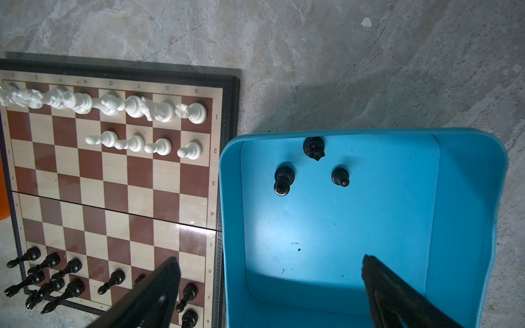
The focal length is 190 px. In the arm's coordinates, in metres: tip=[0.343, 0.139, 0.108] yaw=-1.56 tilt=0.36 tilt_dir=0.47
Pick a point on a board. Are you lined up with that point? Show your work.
Board: at (112, 207)
Where the gripper would land: (283, 199)
Offset right in the picture ≈ -0.193 m
Offset up in the picture ≈ -0.016 m
Picture right, in the arm's axes = (cos(yaw), sin(yaw)) = (cos(-1.56), sin(-1.56)) = (0.011, -1.000)
Picture up, in the arm's axes = (-sin(yaw), cos(yaw)) = (1.000, 0.011)
Move = offset right × picture right + offset up × picture up = -0.193 × (0.011, -1.000) + (-0.016) × (1.000, 0.011) = (-0.018, 0.193) m
New position = tip + move = (0.343, 0.139) + (-0.018, 0.193) = (0.325, 0.332) m
Distance to move = √((-0.018)² + 0.193²) = 0.194 m
Lined up (within 0.02 m)? 0.194 ≥ 0.02, so no
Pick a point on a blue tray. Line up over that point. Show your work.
Blue tray: at (414, 212)
Where the gripper would land: (283, 199)
Offset right in the picture ≈ 0.123 m
Offset up in the picture ≈ -0.006 m
Picture right, in the arm's axes = (cos(yaw), sin(yaw)) = (cos(-1.56), sin(-1.56)) = (0.011, -1.000)
Picture up, in the arm's axes = (-sin(yaw), cos(yaw)) = (1.000, 0.011)
Move = offset right × picture right + offset up × picture up = 0.123 × (0.011, -1.000) + (-0.006) × (1.000, 0.011) = (-0.005, -0.123) m
New position = tip + move = (0.343, 0.139) + (-0.005, -0.123) = (0.338, 0.016) m
Distance to move = √((-0.005)² + (-0.123)²) = 0.123 m
Lined up already (within 0.02 m)? 0.123 ≥ 0.02, so no
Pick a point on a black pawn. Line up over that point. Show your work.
Black pawn: at (190, 290)
Where the gripper would land: (283, 199)
Offset right in the picture ≈ -0.100 m
Offset up in the picture ≈ -0.098 m
Picture right, in the arm's axes = (cos(yaw), sin(yaw)) = (cos(-1.56), sin(-1.56)) = (0.011, -1.000)
Picture up, in the arm's axes = (-sin(yaw), cos(yaw)) = (1.000, 0.011)
Move = offset right × picture right + offset up × picture up = -0.100 × (0.011, -1.000) + (-0.098) × (1.000, 0.011) = (-0.099, 0.099) m
New position = tip + move = (0.343, 0.139) + (-0.099, 0.099) = (0.244, 0.238) m
Distance to move = √((-0.099)² + 0.099²) = 0.140 m
Lined up already (within 0.02 m)? 0.140 ≥ 0.02, so no
